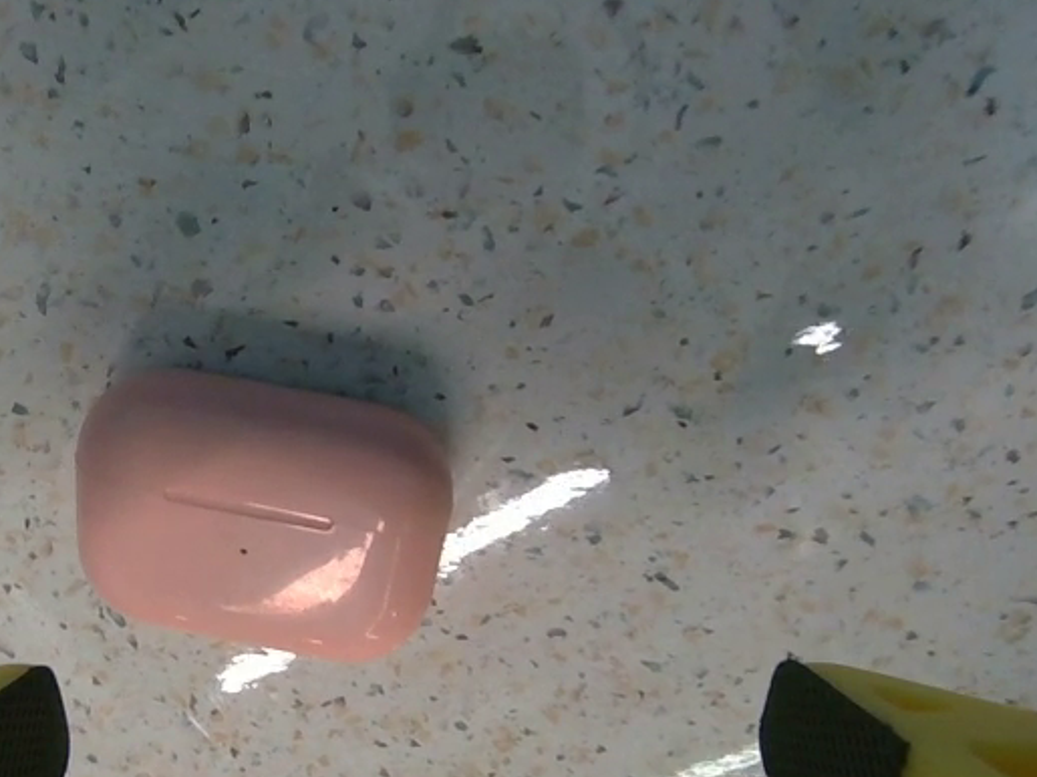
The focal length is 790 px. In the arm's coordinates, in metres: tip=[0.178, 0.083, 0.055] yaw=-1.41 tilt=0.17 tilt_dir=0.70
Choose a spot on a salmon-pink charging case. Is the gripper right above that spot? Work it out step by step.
Salmon-pink charging case: at (254, 514)
Where the gripper would land: (431, 573)
Offset right in the image ≈ -0.028 m
Offset up in the image ≈ 0.010 m
Image right, in the arm's axes = (cos(yaw), sin(yaw)) = (cos(-1.41), sin(-1.41)) = (0.160, -0.987)
Image up, in the arm's axes = (-sin(yaw), cos(yaw)) = (0.987, 0.160)
Move = offset right * image right + offset up * image up = -0.028 * (0.160, -0.987) + 0.010 * (0.987, 0.160) = (0.005, 0.029) m
Goal = tip + move = (0.178, 0.083) + (0.005, 0.029) = (0.183, 0.112) m
Length of the move = sqrt(0.005^2 + 0.029^2) = 0.029 m
Lined up (within 0.02 m)? 0.029 >= 0.02, so no
